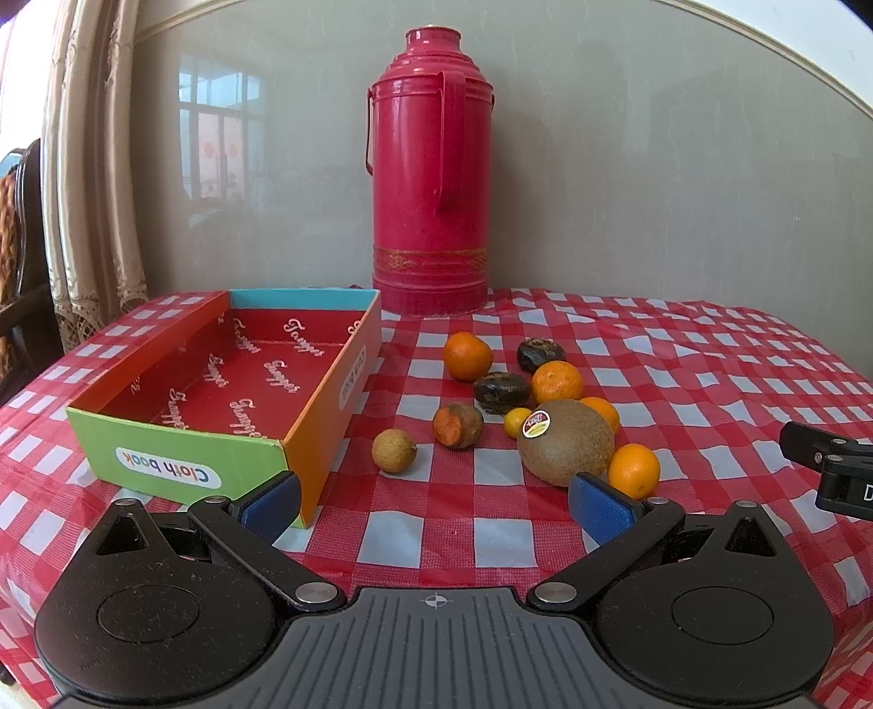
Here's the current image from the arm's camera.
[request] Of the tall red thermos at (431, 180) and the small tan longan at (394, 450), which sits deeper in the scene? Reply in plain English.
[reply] Comparing how far the tall red thermos at (431, 180) and the small tan longan at (394, 450) are from the camera, the farther is the tall red thermos.
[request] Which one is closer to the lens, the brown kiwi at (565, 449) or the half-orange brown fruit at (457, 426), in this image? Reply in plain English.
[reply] Looking at the brown kiwi at (565, 449) and the half-orange brown fruit at (457, 426), what sits nearer the lens is the brown kiwi.
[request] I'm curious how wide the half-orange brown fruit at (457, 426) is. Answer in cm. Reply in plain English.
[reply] Side to side, the width of the half-orange brown fruit at (457, 426) is about 3.3 centimeters.
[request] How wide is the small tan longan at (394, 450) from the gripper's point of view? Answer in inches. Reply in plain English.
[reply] The physical width of the small tan longan at (394, 450) comes out to 1.0 inches.
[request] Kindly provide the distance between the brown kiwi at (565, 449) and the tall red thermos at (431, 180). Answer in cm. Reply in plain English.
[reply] A straight line from the brown kiwi at (565, 449) to the tall red thermos at (431, 180) would be 32.9 centimeters long.
